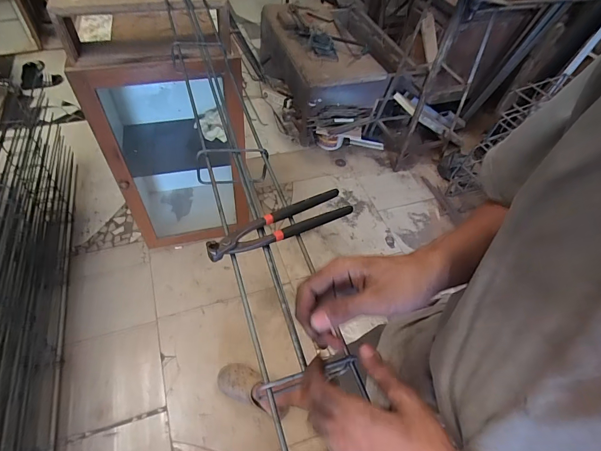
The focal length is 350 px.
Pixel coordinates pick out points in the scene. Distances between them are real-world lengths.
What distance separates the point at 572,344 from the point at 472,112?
8.508 feet

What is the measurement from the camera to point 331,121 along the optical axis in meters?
2.063

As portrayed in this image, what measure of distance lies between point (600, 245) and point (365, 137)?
218.4 centimetres

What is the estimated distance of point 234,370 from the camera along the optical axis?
129.3cm

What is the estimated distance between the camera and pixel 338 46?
6.978 ft

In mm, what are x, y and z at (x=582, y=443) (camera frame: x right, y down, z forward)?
(168, 131, 218)

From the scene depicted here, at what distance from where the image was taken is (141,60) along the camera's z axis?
969 millimetres

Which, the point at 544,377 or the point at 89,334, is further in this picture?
the point at 89,334

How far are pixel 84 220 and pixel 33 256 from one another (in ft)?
1.118

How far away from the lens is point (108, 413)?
3.975ft

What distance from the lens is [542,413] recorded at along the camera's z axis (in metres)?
0.232

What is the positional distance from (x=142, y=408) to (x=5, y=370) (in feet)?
1.514

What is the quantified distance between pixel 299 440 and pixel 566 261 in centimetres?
126.0

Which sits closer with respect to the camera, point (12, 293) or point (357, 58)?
point (12, 293)

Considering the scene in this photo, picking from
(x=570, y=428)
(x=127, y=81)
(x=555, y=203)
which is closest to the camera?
(x=570, y=428)

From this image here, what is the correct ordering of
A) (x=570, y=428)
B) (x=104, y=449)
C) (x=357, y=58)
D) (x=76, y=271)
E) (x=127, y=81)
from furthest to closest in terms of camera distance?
(x=357, y=58) > (x=76, y=271) > (x=104, y=449) > (x=127, y=81) > (x=570, y=428)

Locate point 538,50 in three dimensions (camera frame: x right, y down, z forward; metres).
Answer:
(1.510, -1.121, 2.308)

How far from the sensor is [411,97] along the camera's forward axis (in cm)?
222.9

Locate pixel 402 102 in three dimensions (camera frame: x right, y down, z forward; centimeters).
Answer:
(63.9, -78.1, 223.2)

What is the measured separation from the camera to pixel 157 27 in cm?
112.4

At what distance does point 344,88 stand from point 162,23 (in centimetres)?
116.7

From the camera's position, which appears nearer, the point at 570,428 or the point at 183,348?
the point at 570,428

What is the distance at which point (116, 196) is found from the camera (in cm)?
192.2
